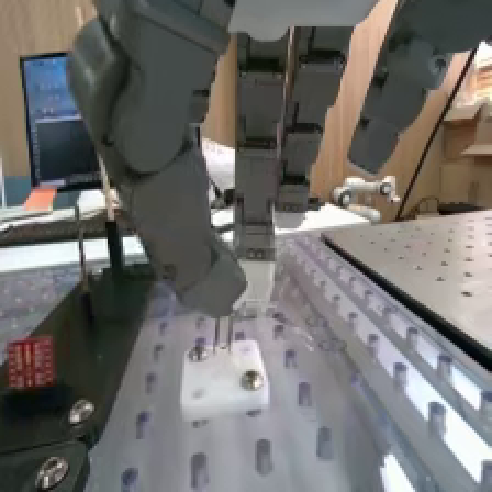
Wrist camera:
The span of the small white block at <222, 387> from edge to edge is 3.8cm.
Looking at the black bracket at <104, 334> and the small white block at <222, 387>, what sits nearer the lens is the small white block.
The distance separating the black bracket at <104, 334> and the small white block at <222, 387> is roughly 9.2cm.
